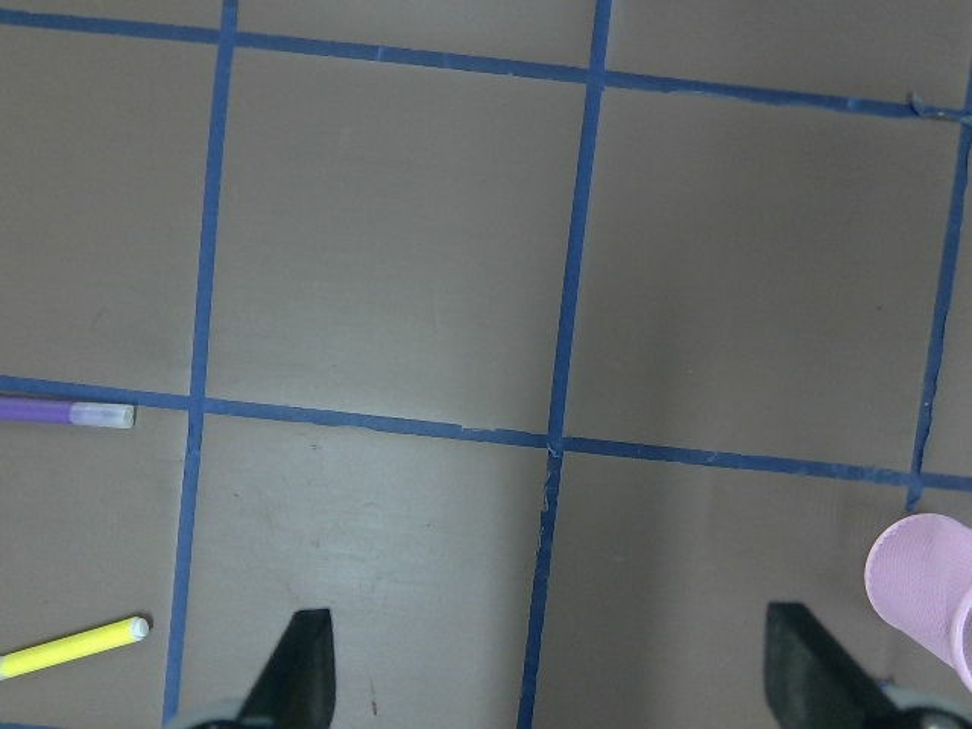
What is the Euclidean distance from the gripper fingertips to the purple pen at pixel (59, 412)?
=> 428 mm.
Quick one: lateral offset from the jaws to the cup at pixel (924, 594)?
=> About 254 mm right, I think.
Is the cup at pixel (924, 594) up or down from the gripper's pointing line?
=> You'd move down.
